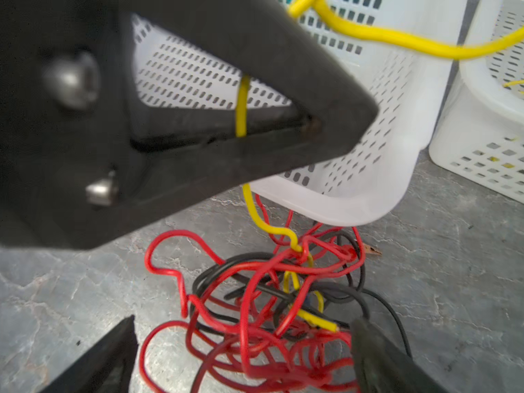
Lining up the fingers on the white basket at [502, 134] means moving them 17.6 cm right and 5.4 cm up.
